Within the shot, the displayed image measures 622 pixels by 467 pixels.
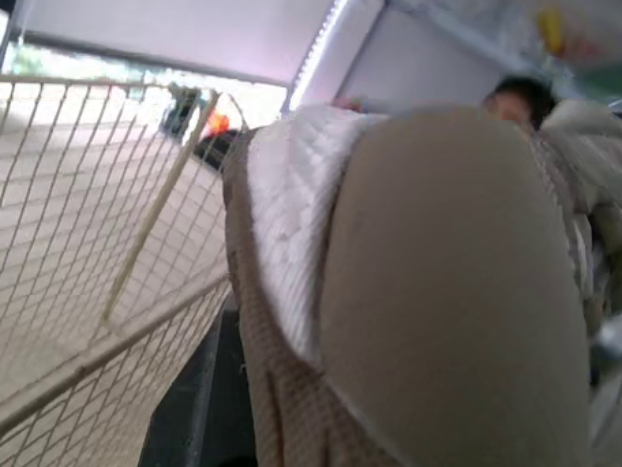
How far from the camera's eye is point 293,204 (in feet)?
0.223

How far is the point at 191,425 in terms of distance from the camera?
0.208 ft

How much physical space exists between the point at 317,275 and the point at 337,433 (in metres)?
0.018

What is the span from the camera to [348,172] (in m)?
0.071

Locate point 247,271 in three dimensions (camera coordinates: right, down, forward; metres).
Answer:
(-0.008, 0.005, 0.066)

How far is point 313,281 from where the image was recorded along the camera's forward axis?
63 mm

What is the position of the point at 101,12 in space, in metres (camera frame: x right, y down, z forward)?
(-0.372, -0.392, 0.942)

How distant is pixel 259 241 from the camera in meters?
0.066

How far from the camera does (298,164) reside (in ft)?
0.237

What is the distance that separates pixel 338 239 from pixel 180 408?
29 millimetres

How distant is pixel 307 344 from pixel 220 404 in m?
0.014

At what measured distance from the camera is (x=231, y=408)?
64mm

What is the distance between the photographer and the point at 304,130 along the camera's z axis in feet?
0.256

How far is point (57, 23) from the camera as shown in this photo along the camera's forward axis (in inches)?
34.80

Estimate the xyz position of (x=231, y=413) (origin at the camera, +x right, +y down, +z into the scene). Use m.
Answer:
(-0.010, 0.022, 0.064)
